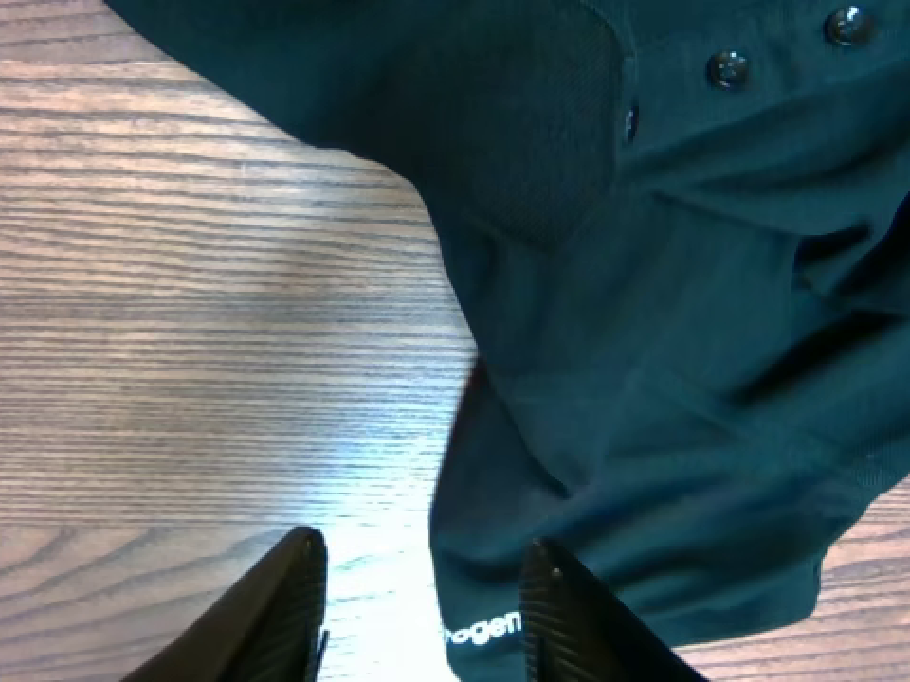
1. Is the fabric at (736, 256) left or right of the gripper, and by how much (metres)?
It comes to 0.100 m right.
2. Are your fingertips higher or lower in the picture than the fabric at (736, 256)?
In the picture, the fingertips appear lower than the fabric at (736, 256).
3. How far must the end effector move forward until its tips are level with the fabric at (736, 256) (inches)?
Approximately 4.7 in.
